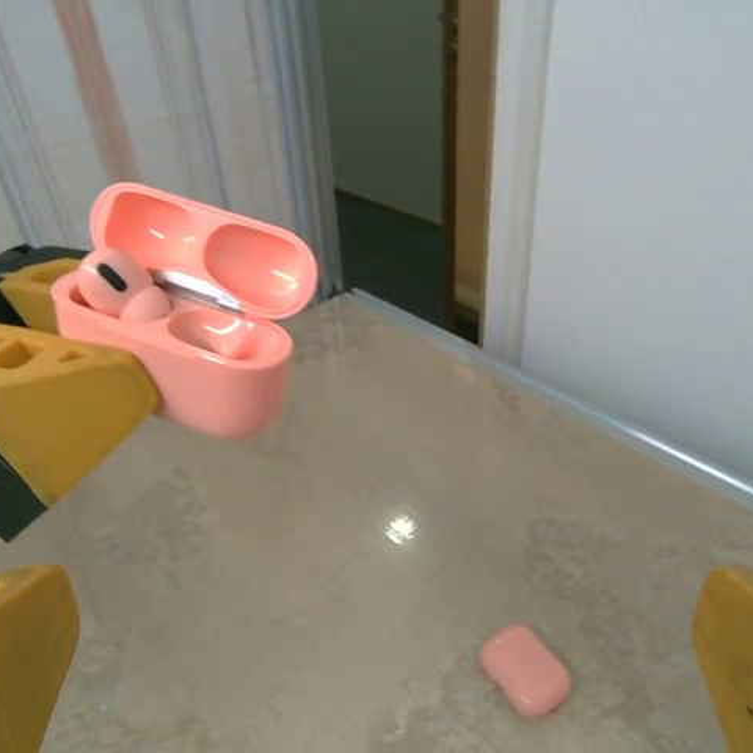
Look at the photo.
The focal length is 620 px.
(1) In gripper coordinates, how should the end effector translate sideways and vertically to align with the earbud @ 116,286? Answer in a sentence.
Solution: The sideways and vertical offset from the gripper's axis to the earbud @ 116,286 is 6.4 centimeters to the left and 2.9 centimeters up.
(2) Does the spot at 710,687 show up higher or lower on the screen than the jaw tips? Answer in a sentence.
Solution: The spot at 710,687 is lower in the picture.
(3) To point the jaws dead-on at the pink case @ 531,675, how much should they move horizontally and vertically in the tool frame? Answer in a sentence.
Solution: It's 9.8 centimeters to the right and 29.3 centimeters down.
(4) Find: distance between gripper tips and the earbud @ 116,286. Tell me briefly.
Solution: roughly 9.9 centimeters
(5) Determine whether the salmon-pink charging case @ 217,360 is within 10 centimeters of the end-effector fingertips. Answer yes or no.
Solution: Yes.
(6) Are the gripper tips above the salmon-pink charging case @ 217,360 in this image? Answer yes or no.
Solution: No.
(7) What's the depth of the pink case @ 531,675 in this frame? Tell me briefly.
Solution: Roughly 41.5 centimeters.
